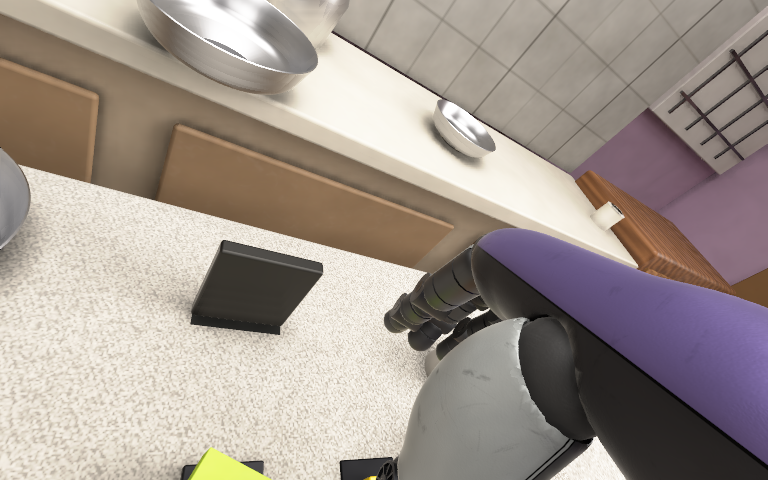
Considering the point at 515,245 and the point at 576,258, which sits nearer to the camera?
the point at 576,258

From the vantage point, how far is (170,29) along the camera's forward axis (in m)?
0.54

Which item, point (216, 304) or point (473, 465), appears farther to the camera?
point (216, 304)

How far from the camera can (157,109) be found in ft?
2.50

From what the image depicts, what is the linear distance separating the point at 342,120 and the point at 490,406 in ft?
2.68

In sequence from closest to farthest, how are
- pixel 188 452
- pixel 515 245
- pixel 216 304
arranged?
1. pixel 515 245
2. pixel 188 452
3. pixel 216 304

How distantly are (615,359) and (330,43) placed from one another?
4.071 feet

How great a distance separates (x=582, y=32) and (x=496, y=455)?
1670 millimetres

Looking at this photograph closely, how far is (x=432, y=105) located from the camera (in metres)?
1.32

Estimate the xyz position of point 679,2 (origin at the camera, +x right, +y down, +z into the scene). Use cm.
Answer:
(108.9, -87.5, 134.1)

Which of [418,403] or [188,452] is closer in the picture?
[418,403]

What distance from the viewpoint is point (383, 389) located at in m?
0.69

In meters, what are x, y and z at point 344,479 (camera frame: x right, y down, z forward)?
(-0.059, 0.359, 0.546)

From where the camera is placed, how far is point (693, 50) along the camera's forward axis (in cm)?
150.1

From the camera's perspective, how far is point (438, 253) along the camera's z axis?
131.5 centimetres

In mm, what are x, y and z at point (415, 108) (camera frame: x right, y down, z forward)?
(103, -432, 1195)

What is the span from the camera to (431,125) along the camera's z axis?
1.18 m

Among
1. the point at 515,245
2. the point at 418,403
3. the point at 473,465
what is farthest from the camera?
the point at 515,245

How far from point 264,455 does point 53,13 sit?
0.75 m

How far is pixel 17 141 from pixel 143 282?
487 millimetres

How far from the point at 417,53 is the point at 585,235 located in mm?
921

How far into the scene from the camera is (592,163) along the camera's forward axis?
2.52 meters

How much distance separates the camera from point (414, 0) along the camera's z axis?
1.19m
